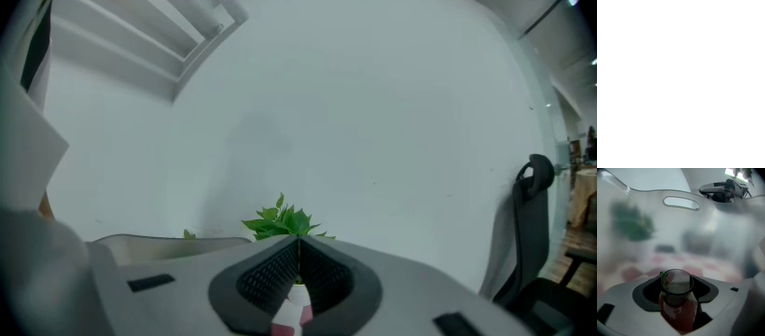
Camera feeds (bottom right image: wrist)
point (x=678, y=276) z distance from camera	4 inches
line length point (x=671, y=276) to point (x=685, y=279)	1 inch
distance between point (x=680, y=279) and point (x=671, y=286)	1 inch
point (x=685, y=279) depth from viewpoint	3 inches
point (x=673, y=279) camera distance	4 inches
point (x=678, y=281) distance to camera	4 inches
